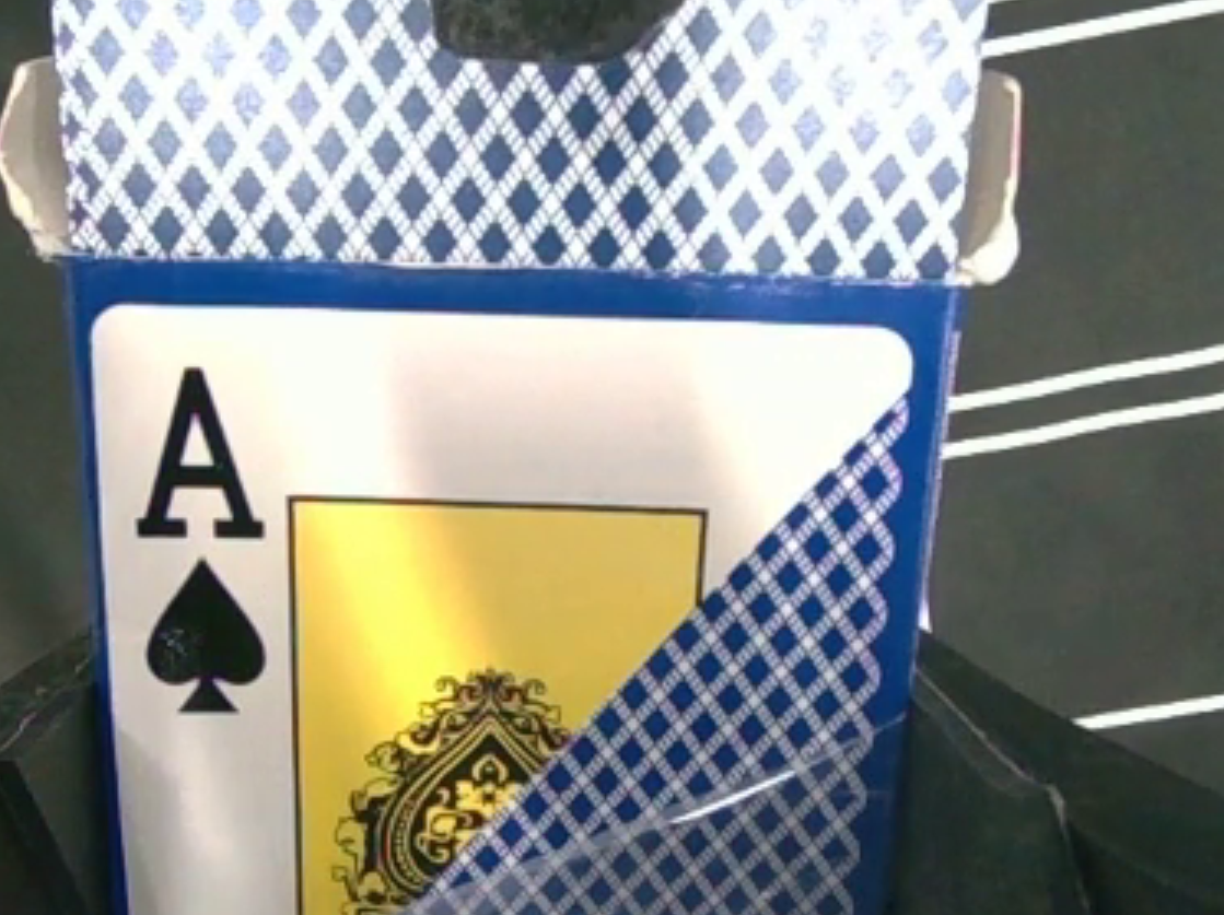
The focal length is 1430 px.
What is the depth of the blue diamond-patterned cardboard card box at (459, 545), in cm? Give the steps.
Physical size ≈ 6.2 cm
Endpoints: (95, 537), (922, 557)
Size in the image = sqrt((922 - 95)^2 + (557 - 537)^2) = 827 px
Depth = focal length * physical size / size in the image = 1430 * 6.2 / 827 = 10.7 cm
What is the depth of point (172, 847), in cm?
11.4
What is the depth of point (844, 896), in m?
0.114
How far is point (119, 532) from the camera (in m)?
0.107
